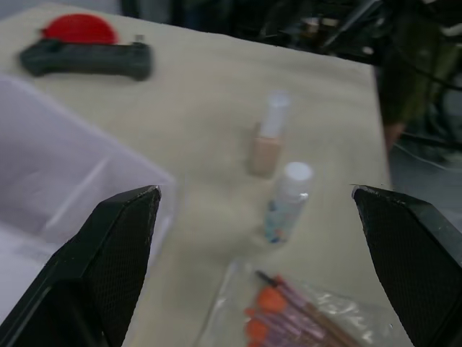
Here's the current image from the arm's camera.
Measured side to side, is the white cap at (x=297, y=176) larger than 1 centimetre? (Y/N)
Y

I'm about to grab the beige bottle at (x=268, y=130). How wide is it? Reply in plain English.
Edge to edge, the beige bottle at (x=268, y=130) spans 3.0 centimetres.

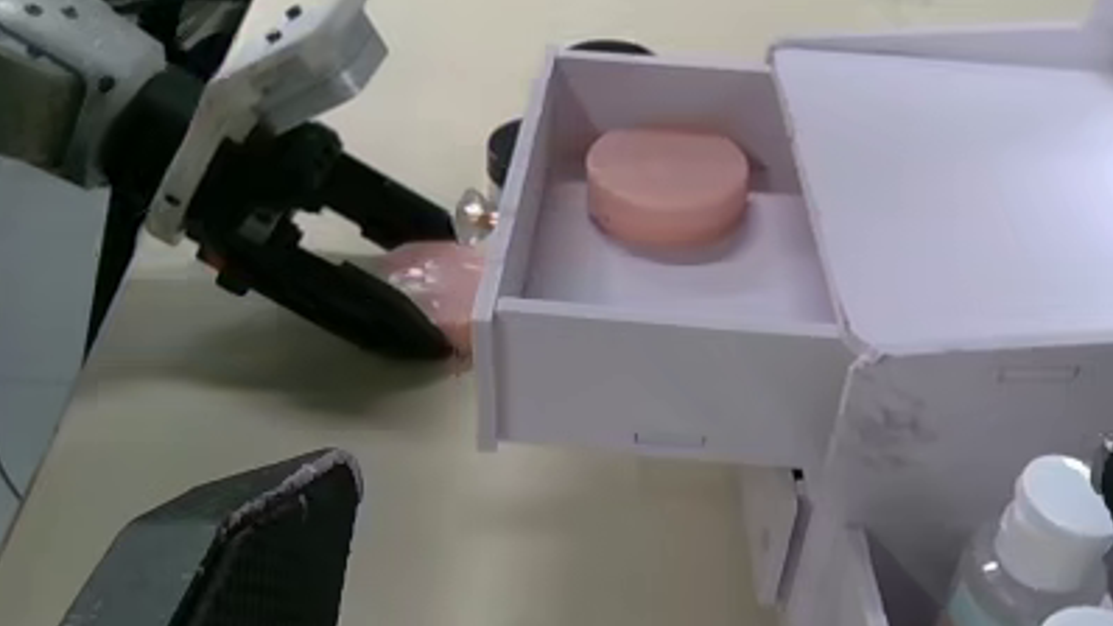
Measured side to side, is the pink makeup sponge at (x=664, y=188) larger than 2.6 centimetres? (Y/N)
Y

